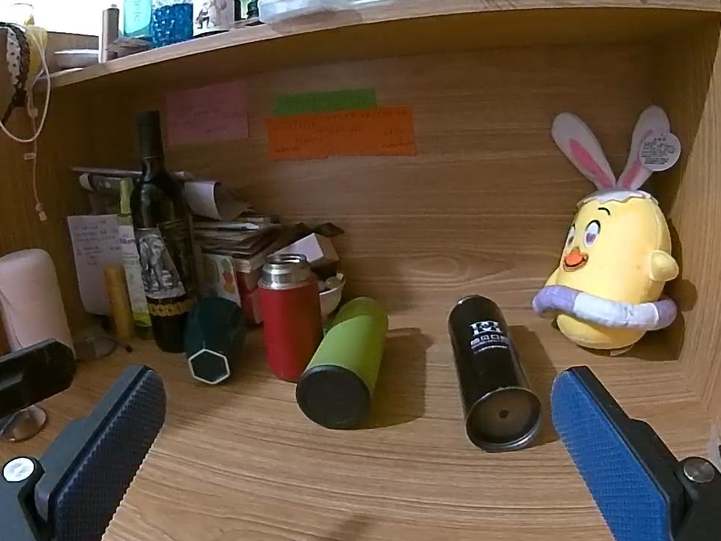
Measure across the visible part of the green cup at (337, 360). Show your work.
Physical span: about 5.9 cm
Opposite edges: (313, 354), (378, 370)
Span in pixels = sqrt((378 - 313)^2 + (370 - 354)^2) = 67 px
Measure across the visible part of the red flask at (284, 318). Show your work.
Physical span: about 5.8 cm
Opposite edges: (262, 320), (320, 315)
Span in pixels = sqrt((320 - 262)^2 + (320 - 315)^2) = 58 px
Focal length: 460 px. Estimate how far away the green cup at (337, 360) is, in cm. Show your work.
Distance = focal length * physical span / span in pixels = 460 * 5.9 / 67 = 40.5 cm
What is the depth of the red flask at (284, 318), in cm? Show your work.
Distance = focal length * physical span / span in pixels = 460 * 5.8 / 58 = 46.0 cm
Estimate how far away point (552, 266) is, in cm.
57.5
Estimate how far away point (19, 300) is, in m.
0.408
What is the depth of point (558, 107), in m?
0.520
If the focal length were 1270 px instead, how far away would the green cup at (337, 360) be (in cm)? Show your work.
Distance = focal length * physical span / span in pixels = 1270 * 5.9 / 67 = 111.8 cm
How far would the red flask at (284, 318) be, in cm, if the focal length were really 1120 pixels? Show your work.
Distance = focal length * physical span / span in pixels = 1120 * 5.8 / 58 = 112.0 cm
